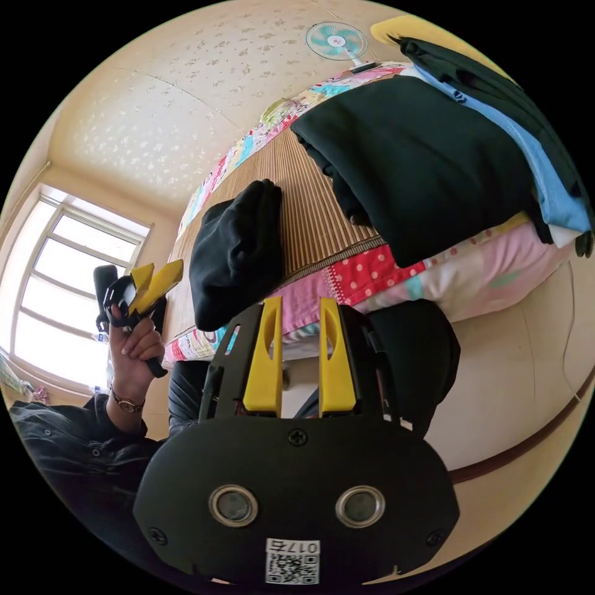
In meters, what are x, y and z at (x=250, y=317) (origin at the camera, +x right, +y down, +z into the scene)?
(-0.028, 0.008, 0.098)

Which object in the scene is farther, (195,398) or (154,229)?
(154,229)

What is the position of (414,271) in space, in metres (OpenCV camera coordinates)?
(0.131, -0.036, 0.169)

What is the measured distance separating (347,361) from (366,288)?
14.1 centimetres

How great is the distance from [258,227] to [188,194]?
5.968ft

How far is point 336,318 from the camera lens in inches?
3.88

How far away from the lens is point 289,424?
48 millimetres

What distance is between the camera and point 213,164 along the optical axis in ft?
3.799

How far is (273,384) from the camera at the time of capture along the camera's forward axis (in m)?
0.066

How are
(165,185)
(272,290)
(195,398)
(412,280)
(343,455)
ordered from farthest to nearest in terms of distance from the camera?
(165,185), (195,398), (272,290), (412,280), (343,455)

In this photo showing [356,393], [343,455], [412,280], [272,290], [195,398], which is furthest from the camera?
[195,398]

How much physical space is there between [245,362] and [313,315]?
16.9 centimetres

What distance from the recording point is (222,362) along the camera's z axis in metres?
0.074

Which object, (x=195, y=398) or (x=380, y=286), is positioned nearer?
(x=380, y=286)

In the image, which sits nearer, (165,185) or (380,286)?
(380,286)

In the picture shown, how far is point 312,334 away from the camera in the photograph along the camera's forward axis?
0.825ft

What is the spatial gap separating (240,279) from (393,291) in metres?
0.212

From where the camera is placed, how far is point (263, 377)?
6.9 cm

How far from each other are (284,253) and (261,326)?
0.698 ft

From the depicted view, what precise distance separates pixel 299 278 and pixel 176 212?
2.086 m

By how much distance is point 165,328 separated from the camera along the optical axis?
0.714 meters

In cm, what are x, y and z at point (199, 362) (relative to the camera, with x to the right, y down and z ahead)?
(-33.1, 19.4, 50.6)

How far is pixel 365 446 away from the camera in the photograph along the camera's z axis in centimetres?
4.0
